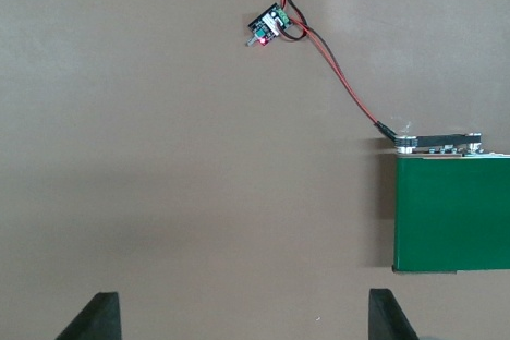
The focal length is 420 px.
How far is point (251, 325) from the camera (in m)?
0.629
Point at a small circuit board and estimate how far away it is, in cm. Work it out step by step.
Location: (268, 26)
Endpoints: (246, 43), (284, 13)
Size in pixels = √((284 - 246)² + (43 - 13)²) = 48 px
Actual size ≈ 6.6 cm
Distance from the camera = focal length × actual size / size in pixels = 420 × 6.6 / 48 = 57.8 cm
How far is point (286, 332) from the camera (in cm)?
63.1
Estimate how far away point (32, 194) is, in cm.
60.2
